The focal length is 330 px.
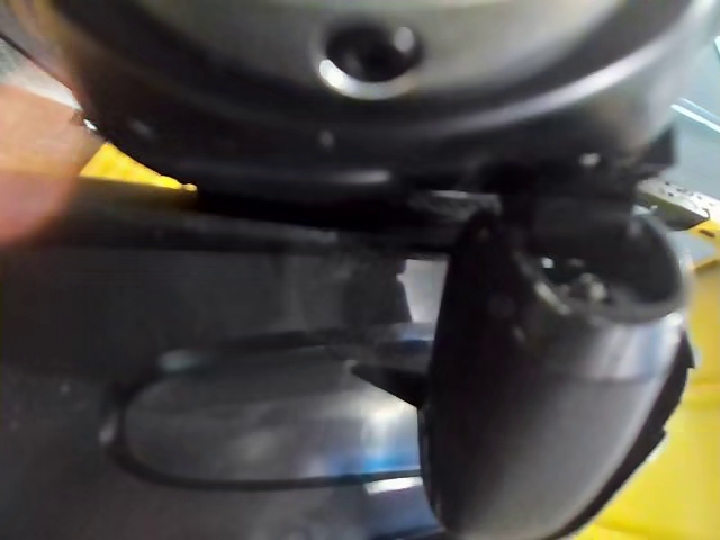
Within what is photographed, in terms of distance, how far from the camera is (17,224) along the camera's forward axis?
2.52 inches

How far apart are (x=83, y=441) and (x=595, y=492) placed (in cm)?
11.0

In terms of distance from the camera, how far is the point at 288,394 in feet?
0.32

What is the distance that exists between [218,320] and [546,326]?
0.07 meters

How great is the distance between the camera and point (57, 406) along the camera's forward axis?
78 millimetres

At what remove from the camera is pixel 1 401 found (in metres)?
0.07

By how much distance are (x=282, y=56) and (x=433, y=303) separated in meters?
0.07

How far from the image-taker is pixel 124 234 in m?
0.07

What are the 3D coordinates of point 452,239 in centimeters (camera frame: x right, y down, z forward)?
(1.8, -1.1, 7.6)

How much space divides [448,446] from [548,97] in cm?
6.0

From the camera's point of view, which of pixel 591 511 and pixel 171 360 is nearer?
pixel 591 511

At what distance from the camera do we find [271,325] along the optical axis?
0.09 m

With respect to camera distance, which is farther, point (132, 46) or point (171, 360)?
point (171, 360)

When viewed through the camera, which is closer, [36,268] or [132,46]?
[132,46]

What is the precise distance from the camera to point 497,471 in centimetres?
5.8

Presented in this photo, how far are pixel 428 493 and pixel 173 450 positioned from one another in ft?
0.22

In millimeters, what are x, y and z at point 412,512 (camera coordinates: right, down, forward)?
(12, 68, 103)

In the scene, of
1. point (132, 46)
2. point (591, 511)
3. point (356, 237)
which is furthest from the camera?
point (356, 237)

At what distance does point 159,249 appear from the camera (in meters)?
0.07

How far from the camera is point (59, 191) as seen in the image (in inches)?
2.57

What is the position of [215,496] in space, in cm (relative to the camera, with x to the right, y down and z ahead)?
(-4.4, 5.8, 9.3)

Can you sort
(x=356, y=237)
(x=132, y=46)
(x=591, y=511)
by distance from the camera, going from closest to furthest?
(x=132, y=46) < (x=591, y=511) < (x=356, y=237)
